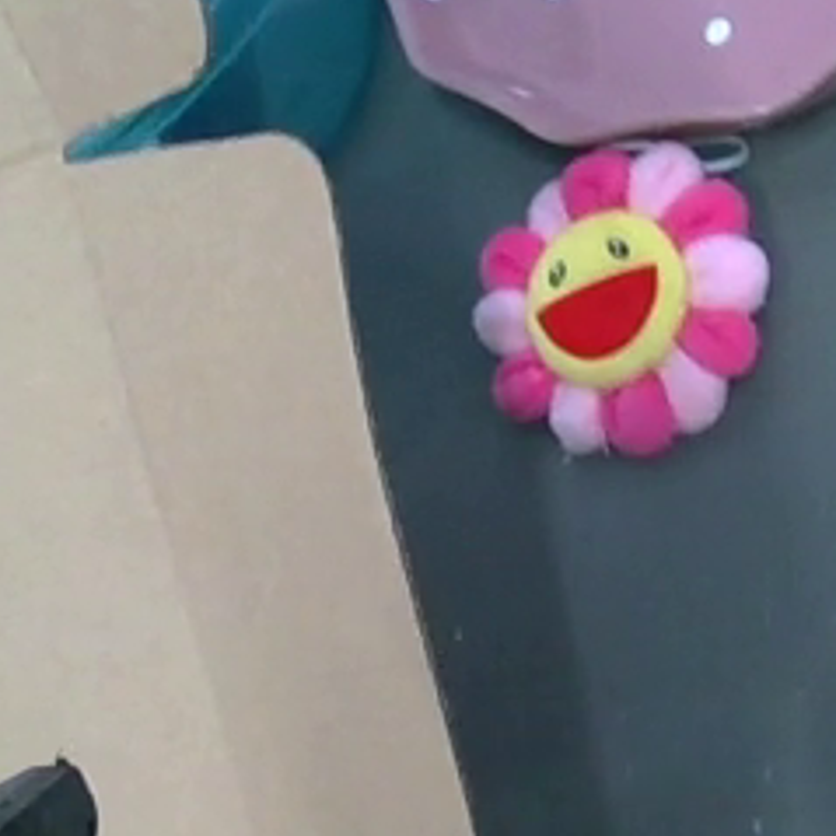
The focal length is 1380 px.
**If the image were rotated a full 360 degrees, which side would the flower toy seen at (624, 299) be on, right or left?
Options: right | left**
right

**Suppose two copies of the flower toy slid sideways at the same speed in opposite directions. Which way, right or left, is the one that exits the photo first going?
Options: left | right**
right

